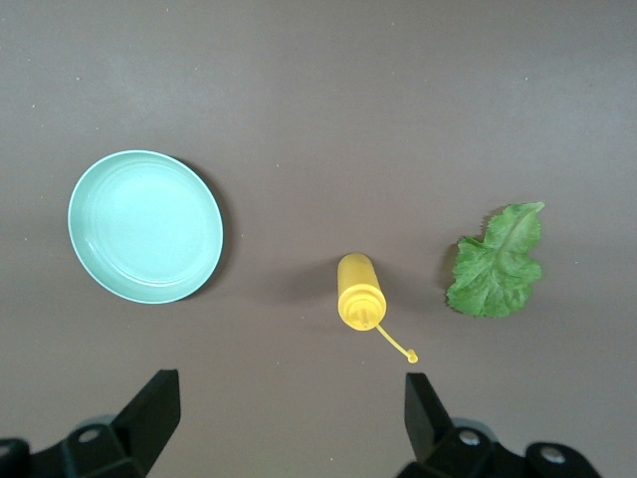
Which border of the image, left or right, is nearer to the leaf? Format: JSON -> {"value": "right"}
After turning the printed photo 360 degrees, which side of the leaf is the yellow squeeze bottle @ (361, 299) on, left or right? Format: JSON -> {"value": "left"}
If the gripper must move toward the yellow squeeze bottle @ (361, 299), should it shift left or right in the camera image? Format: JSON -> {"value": "right"}
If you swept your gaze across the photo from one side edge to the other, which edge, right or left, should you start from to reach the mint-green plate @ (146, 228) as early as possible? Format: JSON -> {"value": "left"}
